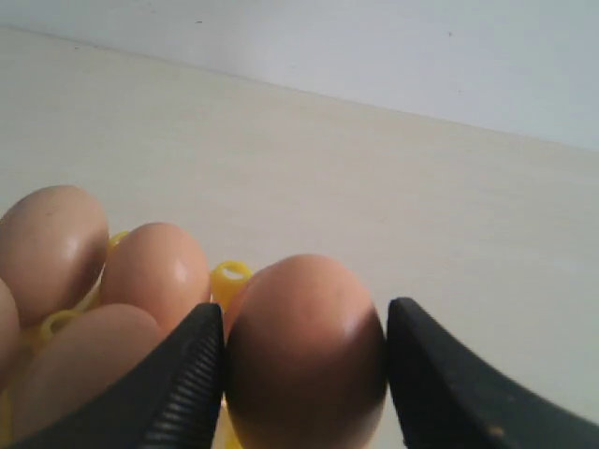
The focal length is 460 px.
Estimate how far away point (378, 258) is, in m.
0.290
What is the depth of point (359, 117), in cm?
41.2
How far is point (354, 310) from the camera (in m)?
0.110
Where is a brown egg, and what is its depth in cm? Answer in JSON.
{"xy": [306, 383], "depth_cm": 10.1}
